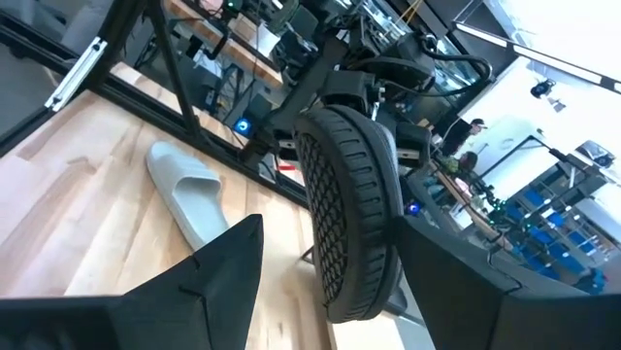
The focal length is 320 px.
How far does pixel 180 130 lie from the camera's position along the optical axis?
0.694 meters

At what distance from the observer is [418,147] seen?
0.345 m

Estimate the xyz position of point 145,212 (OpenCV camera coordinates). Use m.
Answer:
(-0.258, 0.063, 0.497)

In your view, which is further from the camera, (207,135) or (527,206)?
(527,206)

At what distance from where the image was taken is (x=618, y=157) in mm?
3790

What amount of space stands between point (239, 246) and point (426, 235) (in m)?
0.051

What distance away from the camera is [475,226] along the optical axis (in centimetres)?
331.5

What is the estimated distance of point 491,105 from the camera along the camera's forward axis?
4387 millimetres

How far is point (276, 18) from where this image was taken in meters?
1.743

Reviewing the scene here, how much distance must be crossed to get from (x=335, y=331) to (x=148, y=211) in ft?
1.197

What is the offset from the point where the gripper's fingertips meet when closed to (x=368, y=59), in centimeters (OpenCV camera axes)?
(6.6, -16.2, 29.6)

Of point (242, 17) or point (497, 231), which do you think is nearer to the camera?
point (242, 17)

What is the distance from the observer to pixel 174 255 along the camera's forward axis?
477 millimetres

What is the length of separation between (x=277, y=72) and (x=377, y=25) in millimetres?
1246

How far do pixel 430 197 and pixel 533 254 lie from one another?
1796 millimetres

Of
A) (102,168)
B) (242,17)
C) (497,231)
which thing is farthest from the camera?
(497,231)

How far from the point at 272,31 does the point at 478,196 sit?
10.252ft

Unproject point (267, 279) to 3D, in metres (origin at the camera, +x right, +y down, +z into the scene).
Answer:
(-0.075, 0.194, 0.573)

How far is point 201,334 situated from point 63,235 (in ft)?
1.437

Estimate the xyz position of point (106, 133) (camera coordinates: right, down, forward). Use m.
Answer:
(-0.360, -0.068, 0.558)

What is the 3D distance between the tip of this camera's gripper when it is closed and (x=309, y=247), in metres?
0.650

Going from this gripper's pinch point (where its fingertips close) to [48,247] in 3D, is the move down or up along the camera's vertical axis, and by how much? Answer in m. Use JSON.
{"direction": "down", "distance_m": 0.069}

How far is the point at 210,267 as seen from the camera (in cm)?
6.9

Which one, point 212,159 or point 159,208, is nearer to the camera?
point 159,208

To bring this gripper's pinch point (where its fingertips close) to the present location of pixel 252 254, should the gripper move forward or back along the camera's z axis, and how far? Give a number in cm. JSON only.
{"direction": "back", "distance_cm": 2.0}

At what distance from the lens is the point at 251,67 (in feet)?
5.217

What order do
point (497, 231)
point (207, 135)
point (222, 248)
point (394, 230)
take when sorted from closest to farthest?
point (222, 248) → point (394, 230) → point (207, 135) → point (497, 231)
